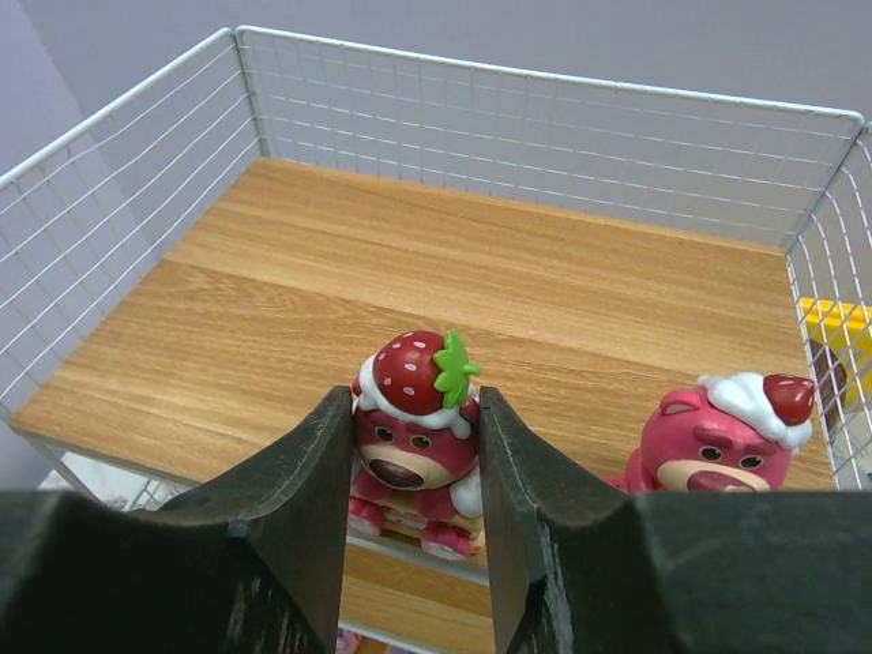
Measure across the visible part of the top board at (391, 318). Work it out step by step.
Real size ≈ 30.0 cm
Edges: (104, 322), (793, 313)
Size in pixels = √((793 − 104)² + (322 − 313)²) = 689 px
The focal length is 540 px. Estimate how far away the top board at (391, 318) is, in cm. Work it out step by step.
Distance = focal length × real size ÷ size in pixels = 540 × 30.0 ÷ 689 = 23.5 cm
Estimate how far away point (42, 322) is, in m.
0.618
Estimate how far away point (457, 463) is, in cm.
13.7
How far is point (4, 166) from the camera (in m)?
0.540
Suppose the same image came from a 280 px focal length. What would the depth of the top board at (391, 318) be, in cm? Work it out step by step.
Distance = focal length × real size ÷ size in pixels = 280 × 30.0 ÷ 689 = 12.2 cm
